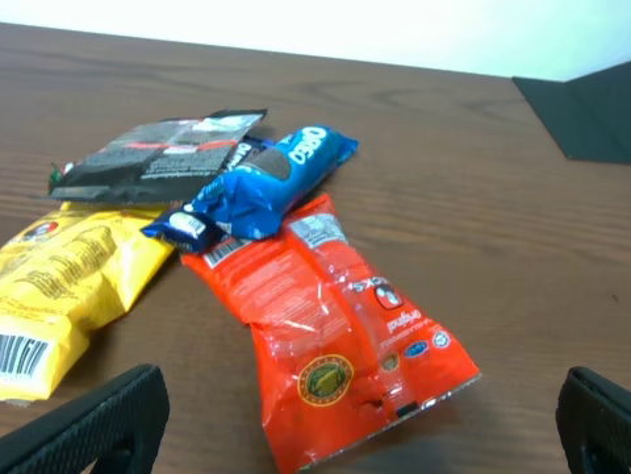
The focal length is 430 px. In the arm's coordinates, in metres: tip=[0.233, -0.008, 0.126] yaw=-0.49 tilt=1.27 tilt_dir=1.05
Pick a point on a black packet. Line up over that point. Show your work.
Black packet: pixel (162, 162)
Where the gripper would land: below the picture
Offset right in the picture ≈ -0.128 m
Offset up in the picture ≈ 0.202 m
Picture right, in the arm's axes = (cos(yaw), sin(yaw)) = (cos(-0.49), sin(-0.49)) = (0.882, -0.471)
Picture up, in the arm's axes = (-sin(yaw), cos(yaw)) = (0.471, 0.882)
Move = offset right × picture right + offset up × picture up = -0.128 × (0.882, -0.471) + 0.202 × (0.471, 0.882) = (-0.018, 0.238) m
Goal = tip + move = (0.233, -0.008) + (-0.018, 0.238) = (0.215, 0.230) m
Distance to move = √((-0.018)² + 0.238²) = 0.239 m
Lined up already (within 0.02 m)? 0.239 ≥ 0.02, so no
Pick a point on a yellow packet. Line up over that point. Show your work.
Yellow packet: pixel (59, 282)
Where the gripper would land: below the picture
Offset right in the picture ≈ -0.143 m
Offset up in the picture ≈ 0.094 m
Picture right, in the arm's axes = (cos(yaw), sin(yaw)) = (cos(-0.49), sin(-0.49)) = (0.882, -0.471)
Picture up, in the arm's axes = (-sin(yaw), cos(yaw)) = (0.471, 0.882)
Move = offset right × picture right + offset up × picture up = -0.143 × (0.882, -0.471) + 0.094 × (0.471, 0.882) = (-0.082, 0.150) m
Goal = tip + move = (0.233, -0.008) + (-0.082, 0.150) = (0.151, 0.142) m
Distance to move = √((-0.082)² + 0.150²) = 0.171 m
Lined up already (within 0.02 m)? 0.171 ≥ 0.02, so no
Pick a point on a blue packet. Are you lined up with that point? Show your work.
Blue packet: pixel (246, 202)
Where the gripper would land: below the picture
Offset right in the picture ≈ -0.059 m
Offset up in the picture ≈ 0.151 m
Picture right, in the arm's axes = (cos(yaw), sin(yaw)) = (cos(-0.49), sin(-0.49)) = (0.882, -0.471)
Picture up, in the arm's axes = (-sin(yaw), cos(yaw)) = (0.471, 0.882)
Move = offset right × picture right + offset up × picture up = -0.059 × (0.882, -0.471) + 0.151 × (0.471, 0.882) = (0.019, 0.161) m
Goal = tip + move = (0.233, -0.008) + (0.019, 0.161) = (0.252, 0.153) m
Distance to move = √(0.019² + 0.161²) = 0.162 m
Lined up (within 0.02 m)? 0.162 ≥ 0.02, so no
